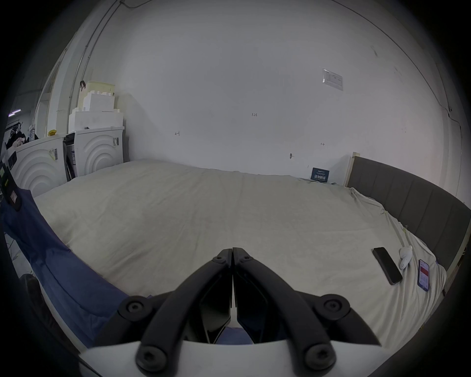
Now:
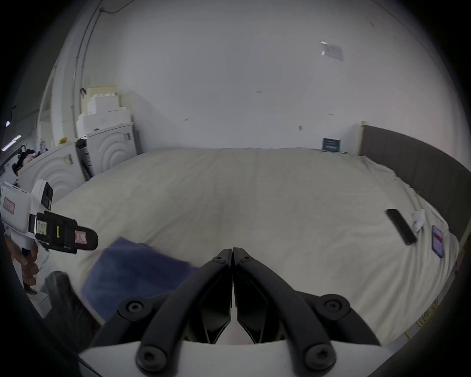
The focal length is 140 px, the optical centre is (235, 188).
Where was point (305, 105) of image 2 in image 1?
[297, 133]
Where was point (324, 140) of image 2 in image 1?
[314, 169]
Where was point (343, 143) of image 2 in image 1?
[332, 173]
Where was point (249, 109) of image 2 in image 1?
[241, 132]
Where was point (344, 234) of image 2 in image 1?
[327, 279]
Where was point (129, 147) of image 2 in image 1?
[117, 153]
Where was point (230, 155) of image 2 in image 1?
[215, 177]
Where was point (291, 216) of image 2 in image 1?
[272, 258]
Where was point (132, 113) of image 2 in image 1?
[125, 117]
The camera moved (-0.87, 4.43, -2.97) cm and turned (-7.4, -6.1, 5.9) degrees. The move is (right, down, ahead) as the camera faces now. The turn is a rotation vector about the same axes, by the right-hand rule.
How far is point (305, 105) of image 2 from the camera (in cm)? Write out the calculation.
Match in image 1: (297, 133)
Lens distortion: too large to triangulate
Depth ≈ 91.7 cm
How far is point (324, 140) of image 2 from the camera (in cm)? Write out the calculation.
Match in image 1: (314, 169)
Lens distortion: too large to triangulate
Depth ≈ 101.3 cm
